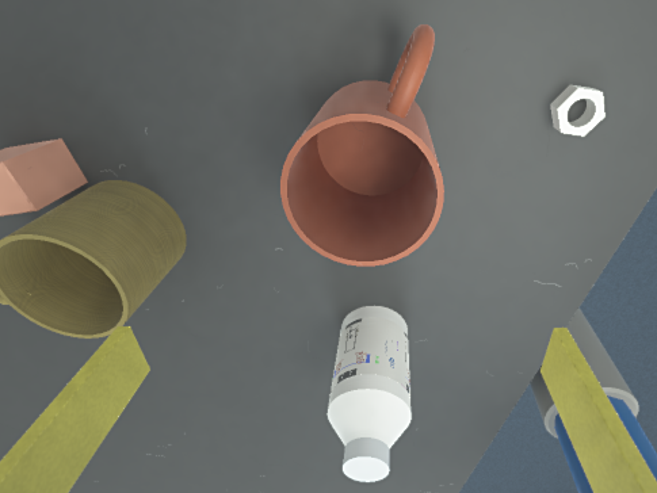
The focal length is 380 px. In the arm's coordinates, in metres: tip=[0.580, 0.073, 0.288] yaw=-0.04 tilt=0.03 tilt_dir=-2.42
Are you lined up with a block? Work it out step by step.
Block: at (16, 179)
Going straight down, the gripper lands at: (375, 132)
Offset right in the picture ≈ -0.213 m
Offset up in the picture ≈ -0.017 m
Picture right, in the arm's axes = (cos(yaw), sin(yaw)) = (cos(-0.04), sin(-0.04)) = (0.999, -0.040)
Picture up, in the arm's axes = (-sin(yaw), cos(yaw)) = (0.040, 0.999)
Move = offset right × picture right + offset up × picture up = -0.213 × (0.999, -0.040) + (-0.017) × (0.040, 0.999) = (-0.213, -0.008) m
Target = tip + move = (0.580, 0.073) + (-0.213, -0.008) = (0.367, 0.065) m
Length of the move = √((-0.213)² + (-0.008)²) = 0.213 m
Lined up (within 0.02 m)? 0.213 ≥ 0.02, so no
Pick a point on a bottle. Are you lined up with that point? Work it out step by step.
Bottle: at (370, 390)
Going straight down, the gripper lands at: (375, 132)
Offset right in the picture ≈ -0.002 m
Offset up in the picture ≈ -0.150 m
Picture right, in the arm's axes = (cos(yaw), sin(yaw)) = (cos(-0.04), sin(-0.04)) = (0.999, -0.040)
Picture up, in the arm's axes = (-sin(yaw), cos(yaw)) = (0.040, 0.999)
Move = offset right × picture right + offset up × picture up = -0.002 × (0.999, -0.040) + (-0.150) × (0.040, 0.999) = (-0.008, -0.150) m
Target = tip + move = (0.580, 0.073) + (-0.008, -0.150) = (0.572, -0.077) m
Length of the move = √((-0.008)² + (-0.150)²) = 0.150 m
Lined up (within 0.02 m)? 0.150 ≥ 0.02, so no
